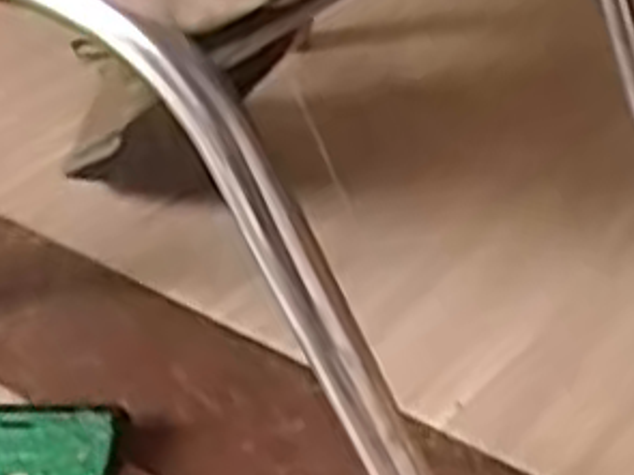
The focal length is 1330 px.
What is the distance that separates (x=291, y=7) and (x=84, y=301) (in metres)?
0.47

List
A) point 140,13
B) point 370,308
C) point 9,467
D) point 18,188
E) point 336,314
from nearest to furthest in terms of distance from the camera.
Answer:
1. point 140,13
2. point 336,314
3. point 9,467
4. point 370,308
5. point 18,188

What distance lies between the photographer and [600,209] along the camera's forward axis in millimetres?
1179

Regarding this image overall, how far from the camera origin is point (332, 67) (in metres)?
1.47

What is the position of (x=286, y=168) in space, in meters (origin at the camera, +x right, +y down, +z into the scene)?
(-0.026, -0.061, 1.188)

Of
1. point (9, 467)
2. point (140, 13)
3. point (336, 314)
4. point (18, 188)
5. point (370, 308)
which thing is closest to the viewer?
point (140, 13)

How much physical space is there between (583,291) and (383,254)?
17.6 cm

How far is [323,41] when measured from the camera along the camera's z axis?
4.806 feet

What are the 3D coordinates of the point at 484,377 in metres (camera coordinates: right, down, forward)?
(0.130, 0.109, 1.026)

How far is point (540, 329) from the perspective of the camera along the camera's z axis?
1.06 m

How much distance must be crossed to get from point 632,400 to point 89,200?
1.853 ft

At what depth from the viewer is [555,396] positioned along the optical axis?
998 mm

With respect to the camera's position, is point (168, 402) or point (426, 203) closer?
point (168, 402)

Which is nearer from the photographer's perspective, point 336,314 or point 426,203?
point 336,314

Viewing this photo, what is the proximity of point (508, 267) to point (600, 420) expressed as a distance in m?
0.20

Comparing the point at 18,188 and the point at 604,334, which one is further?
the point at 18,188

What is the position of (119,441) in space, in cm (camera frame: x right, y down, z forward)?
(-14.6, 15.2, 100.3)

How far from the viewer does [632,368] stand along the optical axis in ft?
3.27

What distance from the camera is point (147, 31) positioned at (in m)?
0.78

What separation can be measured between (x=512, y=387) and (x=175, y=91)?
0.36 m

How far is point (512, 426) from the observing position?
986 mm

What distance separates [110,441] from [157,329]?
0.14 meters

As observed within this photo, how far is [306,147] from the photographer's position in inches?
47.11
